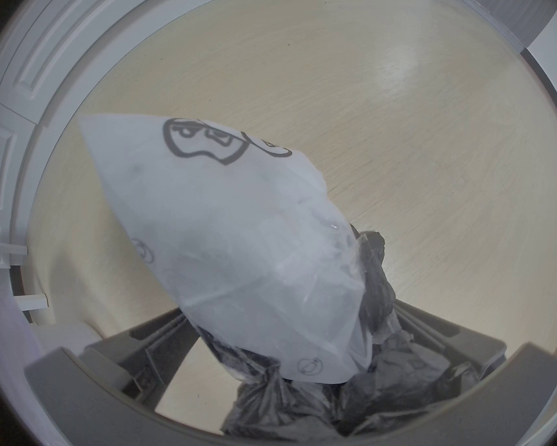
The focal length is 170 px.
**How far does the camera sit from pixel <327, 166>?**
~10.9 centimetres

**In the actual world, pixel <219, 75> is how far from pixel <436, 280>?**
~26.2 centimetres

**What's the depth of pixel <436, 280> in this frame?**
~9.2 centimetres

